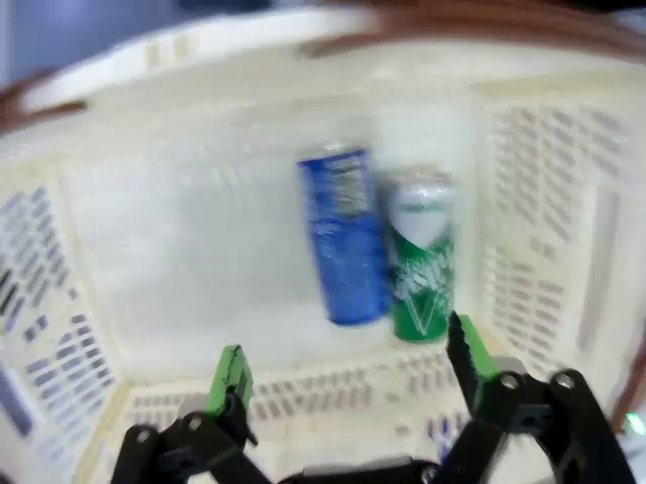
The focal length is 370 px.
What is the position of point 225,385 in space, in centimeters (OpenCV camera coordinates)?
(-3.2, 4.5, 11.2)

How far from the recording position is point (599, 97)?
135mm

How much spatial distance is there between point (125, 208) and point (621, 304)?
347 millimetres

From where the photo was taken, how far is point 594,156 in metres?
0.151

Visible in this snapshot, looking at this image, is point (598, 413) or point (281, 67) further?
point (281, 67)

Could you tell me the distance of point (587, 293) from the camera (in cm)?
17.2

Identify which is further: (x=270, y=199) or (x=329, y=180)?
(x=270, y=199)

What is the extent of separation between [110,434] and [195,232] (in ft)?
0.652

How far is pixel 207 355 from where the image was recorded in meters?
0.324

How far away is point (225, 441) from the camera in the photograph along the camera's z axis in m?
0.088

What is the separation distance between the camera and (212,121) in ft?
0.838

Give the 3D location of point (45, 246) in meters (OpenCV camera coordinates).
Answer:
(-0.223, -0.001, 0.235)

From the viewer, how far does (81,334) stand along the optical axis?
0.874 ft

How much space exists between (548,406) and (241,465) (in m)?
0.081

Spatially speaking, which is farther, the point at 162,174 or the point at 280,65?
the point at 162,174

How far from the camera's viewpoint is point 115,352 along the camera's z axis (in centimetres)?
31.2

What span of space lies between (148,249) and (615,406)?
352mm
